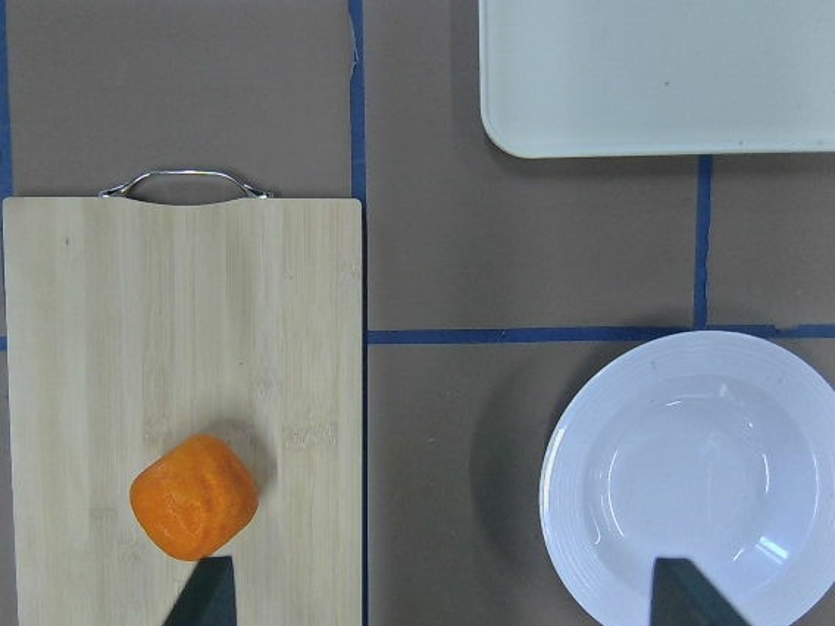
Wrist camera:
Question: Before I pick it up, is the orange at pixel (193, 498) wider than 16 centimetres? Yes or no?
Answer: No.

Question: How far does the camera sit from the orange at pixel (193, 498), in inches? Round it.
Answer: Close to 17 inches.

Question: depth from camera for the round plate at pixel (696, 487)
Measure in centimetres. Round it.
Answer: I'd say 49 centimetres.

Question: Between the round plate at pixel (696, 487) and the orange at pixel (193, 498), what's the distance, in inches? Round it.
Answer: Best guess: 14 inches.

